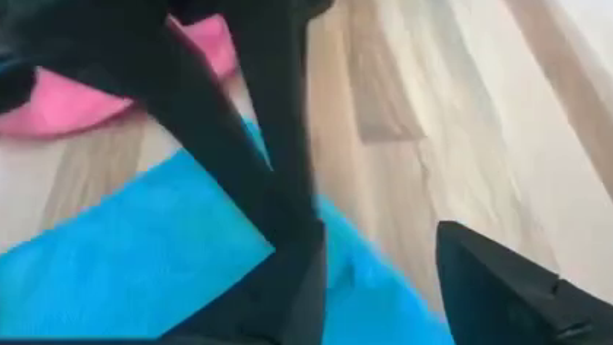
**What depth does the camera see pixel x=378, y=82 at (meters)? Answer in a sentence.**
Pixel x=378, y=82 has a depth from the camera of 0.312 m.

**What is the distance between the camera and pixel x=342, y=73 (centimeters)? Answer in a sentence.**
The range from the camera to pixel x=342, y=73 is 32.0 cm.

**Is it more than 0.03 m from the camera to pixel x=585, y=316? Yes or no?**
yes

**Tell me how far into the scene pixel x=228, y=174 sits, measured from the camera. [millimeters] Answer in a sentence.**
The z-distance from the camera to pixel x=228, y=174 is 114 mm.

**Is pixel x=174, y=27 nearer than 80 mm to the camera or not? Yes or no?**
no

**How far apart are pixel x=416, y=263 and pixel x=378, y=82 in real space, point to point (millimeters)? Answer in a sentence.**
Pixel x=378, y=82 lies at a distance from pixel x=416, y=263 of about 131 mm.

